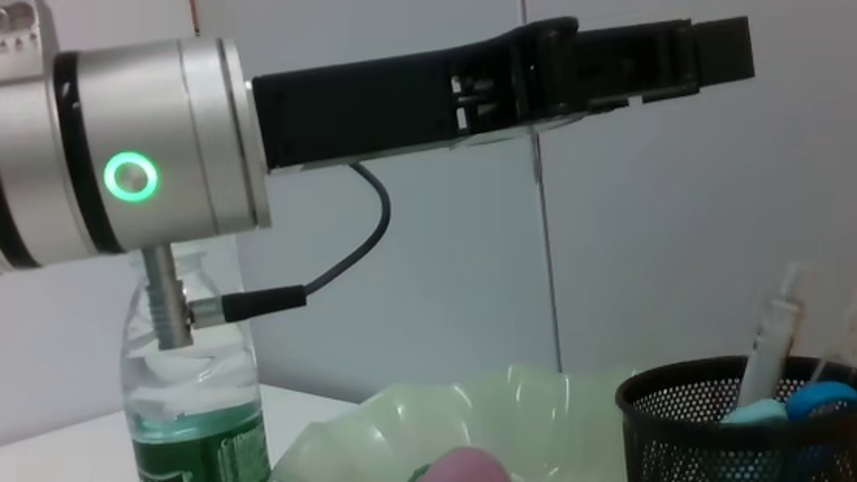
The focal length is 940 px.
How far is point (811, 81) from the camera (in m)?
0.423
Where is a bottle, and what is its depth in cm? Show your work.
Pixel: (191, 397)
Opposite edges: (132, 437), (261, 419)
Span in the image = sqrt((261 - 132)^2 + (437 - 419)^2) = 130 px
Actual span ≈ 5.6 cm
Distance from the camera = focal length * actual span / span in the image = 940 * 5.6 / 130 = 40.5 cm
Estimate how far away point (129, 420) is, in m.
0.424
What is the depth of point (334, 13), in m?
0.679
